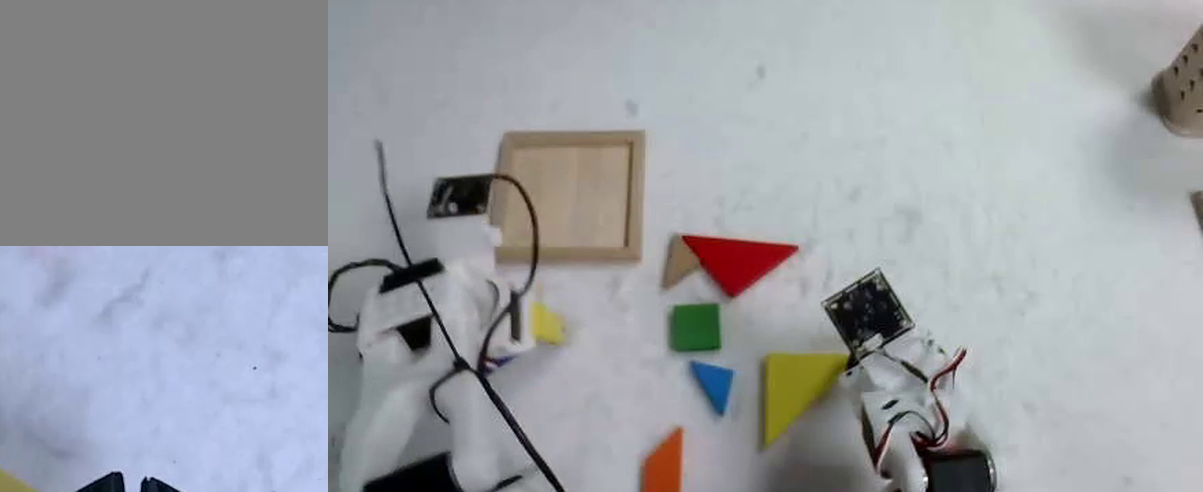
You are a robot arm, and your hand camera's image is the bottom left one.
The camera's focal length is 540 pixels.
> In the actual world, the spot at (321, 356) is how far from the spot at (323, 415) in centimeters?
Around 2.1 cm, point to point.
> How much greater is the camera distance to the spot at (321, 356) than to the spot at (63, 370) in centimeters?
The spot at (321, 356) is farther by 2.9 cm.
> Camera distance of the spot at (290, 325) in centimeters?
Close to 18.8 cm.
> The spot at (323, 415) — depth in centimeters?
Maybe 18.1 cm.
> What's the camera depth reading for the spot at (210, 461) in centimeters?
Depth: 16.4 cm.
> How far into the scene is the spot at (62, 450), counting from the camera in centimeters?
About 15.1 cm.
